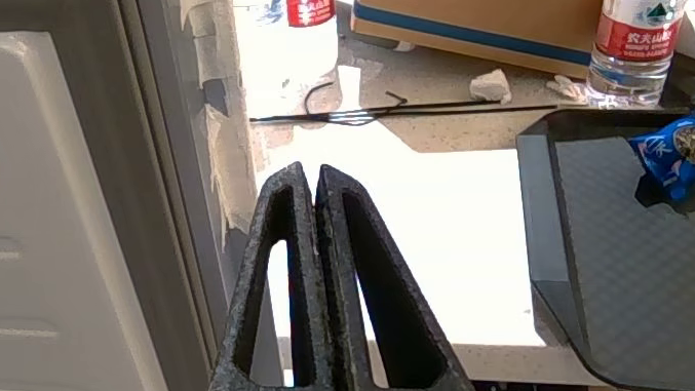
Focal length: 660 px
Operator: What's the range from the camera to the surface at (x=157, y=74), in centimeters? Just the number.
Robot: 23.4
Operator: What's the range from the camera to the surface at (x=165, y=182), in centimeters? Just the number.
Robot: 25.9
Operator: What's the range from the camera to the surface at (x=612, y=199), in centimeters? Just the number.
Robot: 60.5
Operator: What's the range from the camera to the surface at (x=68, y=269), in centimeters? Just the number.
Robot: 28.0
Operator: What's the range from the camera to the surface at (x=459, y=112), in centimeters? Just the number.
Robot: 74.2
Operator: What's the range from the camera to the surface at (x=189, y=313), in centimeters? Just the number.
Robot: 30.2
